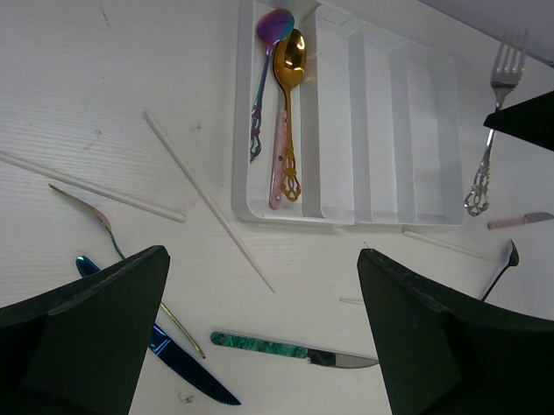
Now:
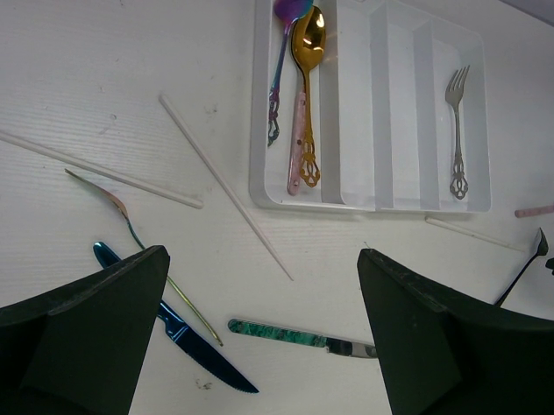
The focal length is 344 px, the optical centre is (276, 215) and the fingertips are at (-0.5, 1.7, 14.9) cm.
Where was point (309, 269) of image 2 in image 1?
[291, 281]
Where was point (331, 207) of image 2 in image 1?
[312, 220]
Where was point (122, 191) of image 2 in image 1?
[106, 205]
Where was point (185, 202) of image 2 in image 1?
[168, 216]
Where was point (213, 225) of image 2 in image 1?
[196, 239]
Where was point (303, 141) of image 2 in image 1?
[284, 157]
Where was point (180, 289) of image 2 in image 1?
[163, 302]
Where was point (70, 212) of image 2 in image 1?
[53, 226]
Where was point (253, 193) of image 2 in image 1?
[236, 207]
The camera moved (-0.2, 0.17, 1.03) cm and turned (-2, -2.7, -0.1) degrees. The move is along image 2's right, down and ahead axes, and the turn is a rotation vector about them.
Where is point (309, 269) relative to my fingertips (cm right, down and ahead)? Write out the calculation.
In image 1: (291, 281)
Lens distortion: small
Without the rotation = (291, 281) rotated by (2, 2.7, 0.1) degrees = (307, 269)
Disparity in x = 307 - 309 = -2 px, too small to triangulate
Depth by eye ≈ 38.6 cm
Right of the camera = (x - centre x) * depth / focal length = (309 - 276) * 38.6 / 344 = 3.7 cm
Down from the camera = (y - centre y) * depth / focal length = (269 - 215) * 38.6 / 344 = 6.1 cm
From the fingertips = (right, down, depth) - fingertips = (3.7, 6.1, 38.6) - (-0.5, 1.7, 14.9) = (4.2, 4.4, 23.7) cm
Between the fingers? no
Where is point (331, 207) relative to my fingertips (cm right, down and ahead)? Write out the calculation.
In image 1: (312, 220)
Lens distortion: small
Without the rotation = (312, 220) rotated by (2, 2.7, 0.1) degrees = (328, 208)
Disparity in x = 328 - 331 = -3 px, too small to triangulate
Depth by eye ≈ 35.6 cm
Right of the camera = (x - centre x) * depth / focal length = (331 - 276) * 35.6 / 344 = 5.7 cm
Down from the camera = (y - centre y) * depth / focal length = (207 - 215) * 35.6 / 344 = -0.8 cm
From the fingertips = (right, down, depth) - fingertips = (5.7, -0.8, 35.6) - (-0.5, 1.7, 14.9) = (6.2, -2.5, 20.7) cm
Between the fingers? no
